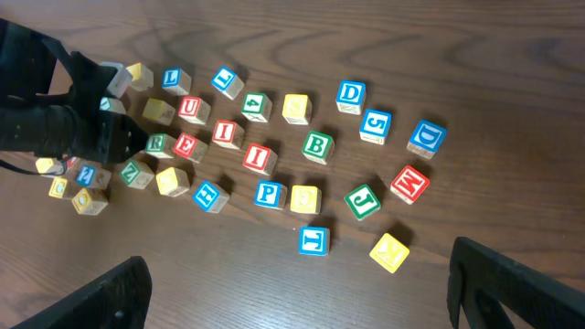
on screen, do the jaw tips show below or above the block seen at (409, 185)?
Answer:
below
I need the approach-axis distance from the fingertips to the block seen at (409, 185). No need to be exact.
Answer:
208 millimeters
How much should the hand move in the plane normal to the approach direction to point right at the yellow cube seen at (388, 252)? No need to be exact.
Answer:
102 millimeters to the right / 142 millimeters down
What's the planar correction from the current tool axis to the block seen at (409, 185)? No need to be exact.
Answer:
127 millimeters to the right / 83 millimeters down
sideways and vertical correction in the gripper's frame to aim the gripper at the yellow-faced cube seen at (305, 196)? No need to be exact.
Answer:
17 millimeters to the right / 108 millimeters down
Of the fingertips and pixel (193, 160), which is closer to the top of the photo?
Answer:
pixel (193, 160)
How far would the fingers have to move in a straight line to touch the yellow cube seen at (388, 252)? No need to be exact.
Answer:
245 millimeters
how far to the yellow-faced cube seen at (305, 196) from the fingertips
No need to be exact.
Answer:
253 millimeters
